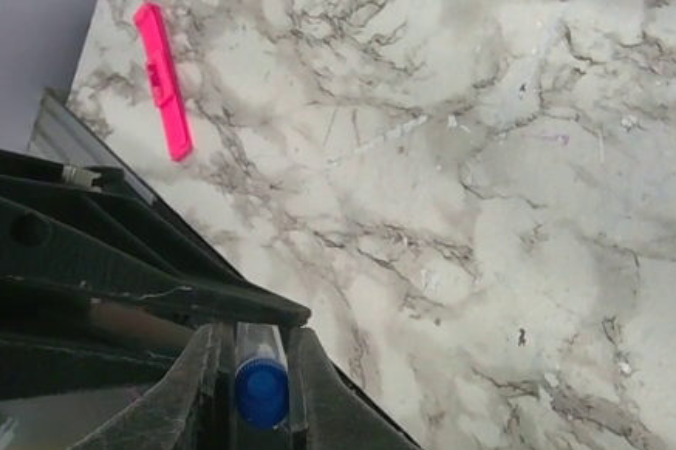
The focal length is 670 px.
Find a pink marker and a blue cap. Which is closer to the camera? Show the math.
Pink marker: at (167, 99), depth: about 59.6 cm
Blue cap: at (259, 379), depth: about 12.0 cm
Comparison: 12.0 < 59.6
Closer to the camera: blue cap
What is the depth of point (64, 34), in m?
0.771
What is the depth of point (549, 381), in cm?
34.7
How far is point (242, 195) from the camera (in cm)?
53.2
